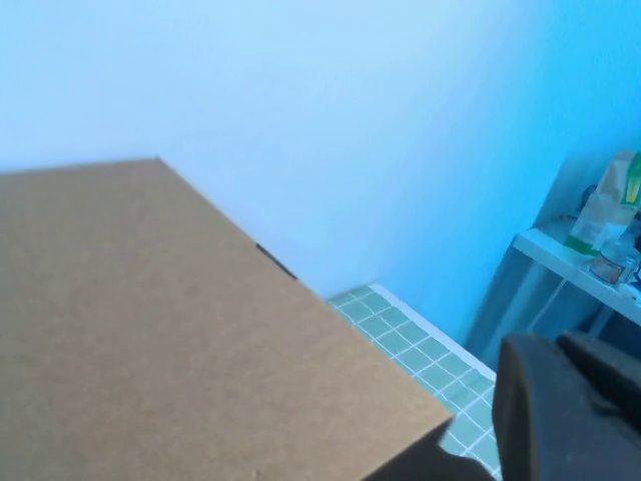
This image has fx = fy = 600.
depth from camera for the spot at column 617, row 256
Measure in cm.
110.1
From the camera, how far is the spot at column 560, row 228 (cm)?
123.3
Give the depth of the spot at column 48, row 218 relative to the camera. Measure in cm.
39.1
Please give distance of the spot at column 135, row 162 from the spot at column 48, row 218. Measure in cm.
10.5
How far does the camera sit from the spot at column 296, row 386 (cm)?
32.8
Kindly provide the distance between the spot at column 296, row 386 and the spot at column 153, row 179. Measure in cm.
21.9
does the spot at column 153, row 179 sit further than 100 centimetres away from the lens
No
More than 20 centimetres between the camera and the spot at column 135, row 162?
Yes
